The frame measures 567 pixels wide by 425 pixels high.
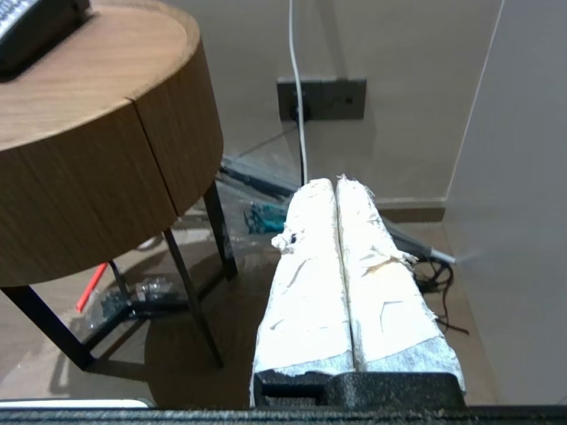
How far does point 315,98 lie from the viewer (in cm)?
75.9

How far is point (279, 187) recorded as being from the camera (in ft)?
2.876

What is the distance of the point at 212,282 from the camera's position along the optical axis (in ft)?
2.876

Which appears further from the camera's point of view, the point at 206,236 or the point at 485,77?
the point at 206,236

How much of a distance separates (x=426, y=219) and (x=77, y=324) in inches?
34.78

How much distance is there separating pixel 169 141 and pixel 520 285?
0.575 meters

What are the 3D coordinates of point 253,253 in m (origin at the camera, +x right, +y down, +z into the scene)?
(-0.079, 0.105, 0.971)

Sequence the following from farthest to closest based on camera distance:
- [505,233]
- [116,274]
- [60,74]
[116,274]
[505,233]
[60,74]

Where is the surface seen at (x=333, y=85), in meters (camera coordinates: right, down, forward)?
(0.097, -0.247, 0.735)

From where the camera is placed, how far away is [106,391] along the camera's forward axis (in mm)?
757

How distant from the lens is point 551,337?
52.2 centimetres

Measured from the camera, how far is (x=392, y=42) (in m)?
0.669

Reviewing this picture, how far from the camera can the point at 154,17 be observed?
1.540 ft

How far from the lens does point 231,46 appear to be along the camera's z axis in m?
0.689

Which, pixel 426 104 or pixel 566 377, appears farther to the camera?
pixel 426 104

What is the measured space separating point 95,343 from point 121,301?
0.102m

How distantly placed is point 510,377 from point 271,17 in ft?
2.462

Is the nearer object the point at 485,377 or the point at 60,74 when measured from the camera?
the point at 60,74

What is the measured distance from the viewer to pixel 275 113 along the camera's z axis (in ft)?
2.604

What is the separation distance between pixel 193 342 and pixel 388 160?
59.2 centimetres

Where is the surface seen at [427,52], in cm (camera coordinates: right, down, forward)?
(26.1, -29.1, 68.0)

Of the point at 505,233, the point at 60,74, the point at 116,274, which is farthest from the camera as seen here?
the point at 116,274

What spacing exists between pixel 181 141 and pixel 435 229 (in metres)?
0.763
